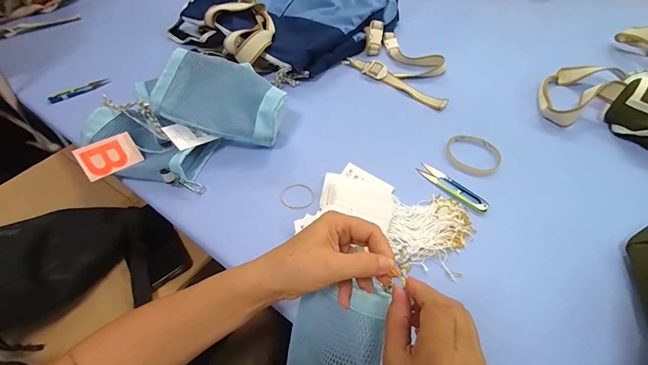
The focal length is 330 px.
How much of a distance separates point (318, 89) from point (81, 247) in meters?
0.486

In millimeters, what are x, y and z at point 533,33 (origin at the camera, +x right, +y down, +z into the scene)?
(522, -370, 809)

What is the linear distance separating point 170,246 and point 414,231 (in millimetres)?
379

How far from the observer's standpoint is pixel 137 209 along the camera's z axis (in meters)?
0.538

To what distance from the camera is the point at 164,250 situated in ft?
1.691

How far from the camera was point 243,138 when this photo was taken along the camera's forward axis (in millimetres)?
535

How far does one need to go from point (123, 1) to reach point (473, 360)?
139.5 centimetres

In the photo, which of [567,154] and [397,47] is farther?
[397,47]

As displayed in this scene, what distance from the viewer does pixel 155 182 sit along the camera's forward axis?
51.4 cm

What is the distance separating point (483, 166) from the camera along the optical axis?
0.528m

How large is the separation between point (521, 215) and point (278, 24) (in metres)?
0.655

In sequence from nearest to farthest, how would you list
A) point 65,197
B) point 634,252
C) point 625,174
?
point 634,252
point 625,174
point 65,197

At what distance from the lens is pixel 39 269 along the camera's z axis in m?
0.429

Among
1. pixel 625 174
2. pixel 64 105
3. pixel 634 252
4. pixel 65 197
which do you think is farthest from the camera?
pixel 64 105

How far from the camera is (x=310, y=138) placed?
0.598 metres

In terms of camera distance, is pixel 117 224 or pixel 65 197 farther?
pixel 65 197

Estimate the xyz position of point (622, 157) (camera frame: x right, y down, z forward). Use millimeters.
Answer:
(479, -40, 522)

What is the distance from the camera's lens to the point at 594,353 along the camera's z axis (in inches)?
13.44

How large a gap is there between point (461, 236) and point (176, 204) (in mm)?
425

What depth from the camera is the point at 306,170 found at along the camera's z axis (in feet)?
1.864

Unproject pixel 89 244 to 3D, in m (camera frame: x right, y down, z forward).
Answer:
(-0.344, 0.091, 0.478)

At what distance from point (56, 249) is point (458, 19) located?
99.8 cm
